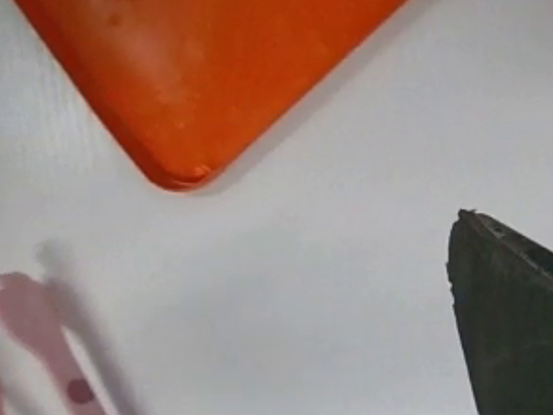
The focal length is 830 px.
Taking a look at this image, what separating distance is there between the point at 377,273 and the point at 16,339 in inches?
7.62

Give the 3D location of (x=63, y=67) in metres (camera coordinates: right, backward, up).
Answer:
(-0.110, -0.416, 0.072)

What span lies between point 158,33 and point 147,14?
0.039 ft

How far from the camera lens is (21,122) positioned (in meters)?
0.43

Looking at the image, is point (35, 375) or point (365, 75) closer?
point (365, 75)

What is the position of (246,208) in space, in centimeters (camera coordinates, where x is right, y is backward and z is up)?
(-1.5, -38.7, 0.0)

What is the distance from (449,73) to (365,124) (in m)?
0.04

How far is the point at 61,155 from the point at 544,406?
348 millimetres

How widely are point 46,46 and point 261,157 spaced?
131 millimetres

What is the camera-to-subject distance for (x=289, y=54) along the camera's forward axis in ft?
1.24

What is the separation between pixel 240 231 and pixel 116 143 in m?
0.08

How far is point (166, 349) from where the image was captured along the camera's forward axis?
40.2cm

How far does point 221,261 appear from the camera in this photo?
392 mm

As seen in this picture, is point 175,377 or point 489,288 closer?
point 489,288

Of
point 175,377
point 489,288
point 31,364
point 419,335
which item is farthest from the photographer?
point 31,364

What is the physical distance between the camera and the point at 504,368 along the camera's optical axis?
12.1 centimetres

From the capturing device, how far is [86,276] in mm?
416

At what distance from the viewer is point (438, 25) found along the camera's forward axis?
357 mm

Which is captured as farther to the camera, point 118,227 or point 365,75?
point 118,227

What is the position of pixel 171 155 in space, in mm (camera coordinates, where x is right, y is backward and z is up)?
(-51, -398, 26)

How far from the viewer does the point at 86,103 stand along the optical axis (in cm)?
41.5

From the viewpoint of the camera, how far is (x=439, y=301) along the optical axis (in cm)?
35.9

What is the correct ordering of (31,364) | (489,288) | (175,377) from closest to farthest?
(489,288) → (175,377) → (31,364)
